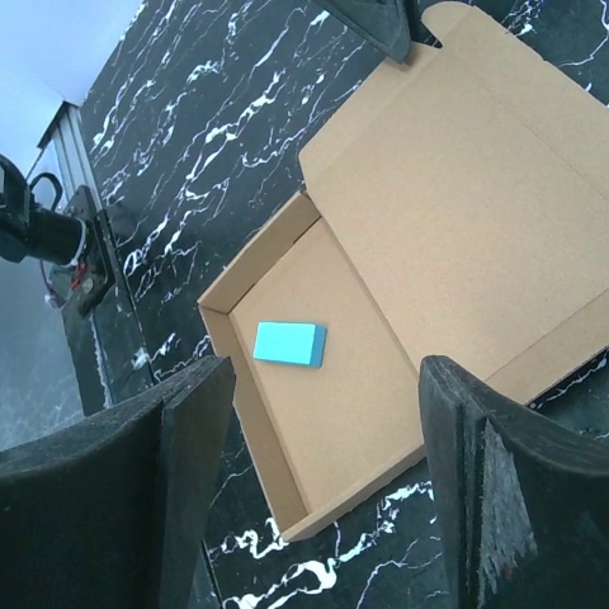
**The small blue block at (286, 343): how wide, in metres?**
0.030

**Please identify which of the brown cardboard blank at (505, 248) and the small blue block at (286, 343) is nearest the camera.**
brown cardboard blank

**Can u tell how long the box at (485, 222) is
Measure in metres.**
0.299

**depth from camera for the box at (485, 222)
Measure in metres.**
0.276

